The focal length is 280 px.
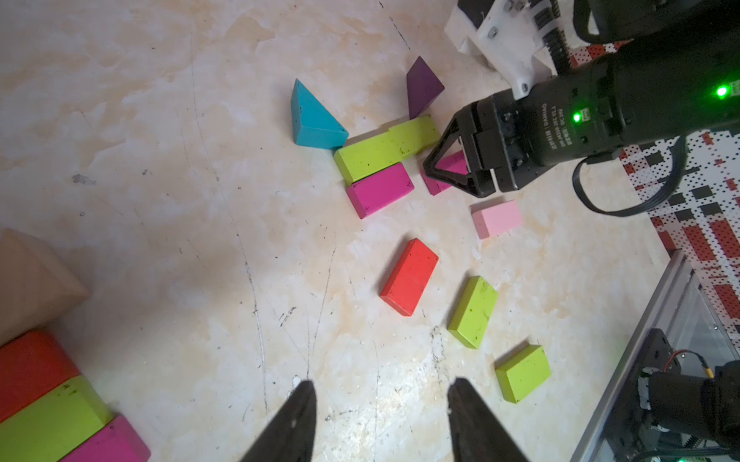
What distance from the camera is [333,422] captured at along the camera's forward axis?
21.3 centimetres

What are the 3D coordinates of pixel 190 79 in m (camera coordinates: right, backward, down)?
(-0.139, -0.230, -0.110)

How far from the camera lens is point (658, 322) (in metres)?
0.410

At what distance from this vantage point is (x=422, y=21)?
35.6cm

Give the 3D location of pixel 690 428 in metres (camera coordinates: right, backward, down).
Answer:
(0.353, -0.294, 0.204)

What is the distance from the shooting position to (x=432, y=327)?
10.39 inches

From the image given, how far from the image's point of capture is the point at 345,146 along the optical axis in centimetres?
27.0

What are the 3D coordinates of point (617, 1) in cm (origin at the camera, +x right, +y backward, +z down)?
(11.3, -12.6, -9.8)

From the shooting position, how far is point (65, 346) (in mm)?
169

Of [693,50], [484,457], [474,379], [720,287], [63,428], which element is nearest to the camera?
[484,457]

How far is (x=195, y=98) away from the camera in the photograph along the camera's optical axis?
0.228 meters

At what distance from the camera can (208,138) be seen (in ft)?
0.738

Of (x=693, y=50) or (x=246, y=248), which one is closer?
(x=693, y=50)

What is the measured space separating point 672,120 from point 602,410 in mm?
336

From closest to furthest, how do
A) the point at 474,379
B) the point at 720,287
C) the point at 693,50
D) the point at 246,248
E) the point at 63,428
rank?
1. the point at 693,50
2. the point at 63,428
3. the point at 246,248
4. the point at 474,379
5. the point at 720,287

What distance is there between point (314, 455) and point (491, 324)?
0.647 ft

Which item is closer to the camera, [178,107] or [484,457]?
[484,457]

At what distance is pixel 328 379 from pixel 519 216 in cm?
26.0

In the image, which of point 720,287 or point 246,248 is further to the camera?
point 720,287

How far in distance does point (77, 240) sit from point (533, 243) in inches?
16.31

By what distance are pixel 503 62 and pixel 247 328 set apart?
270mm

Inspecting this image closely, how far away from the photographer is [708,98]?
124 mm

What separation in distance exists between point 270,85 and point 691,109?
279 millimetres
